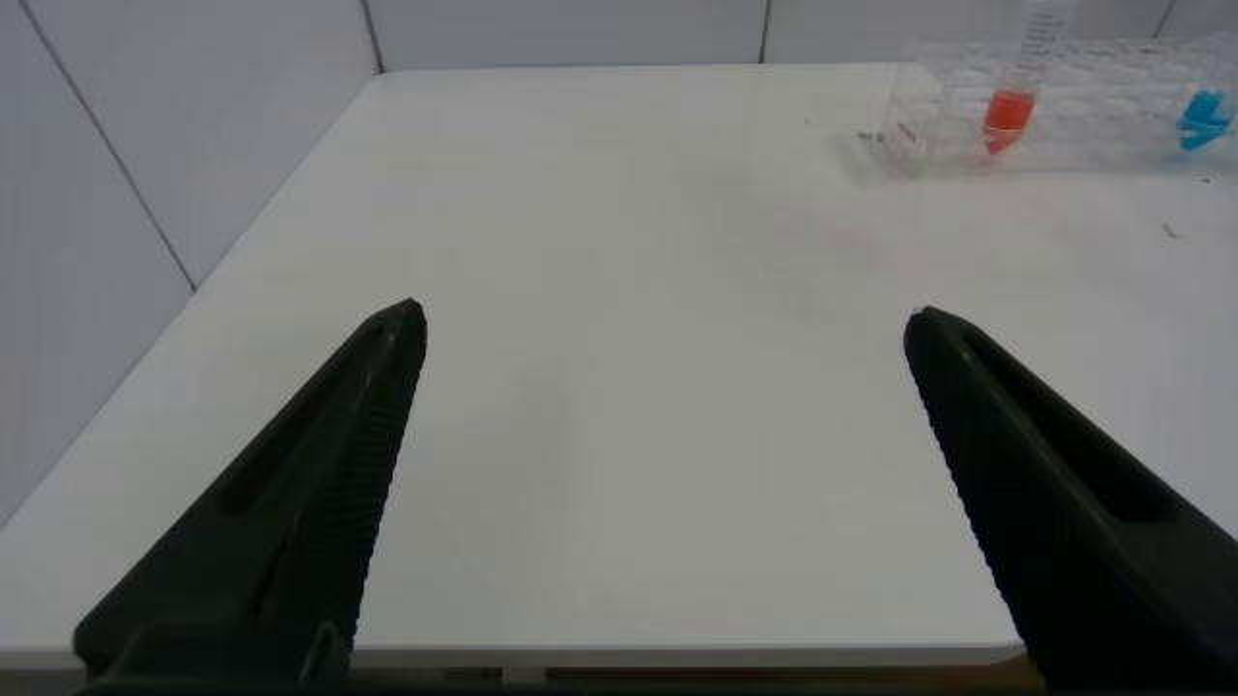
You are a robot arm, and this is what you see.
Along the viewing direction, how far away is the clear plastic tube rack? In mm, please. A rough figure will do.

around 511mm

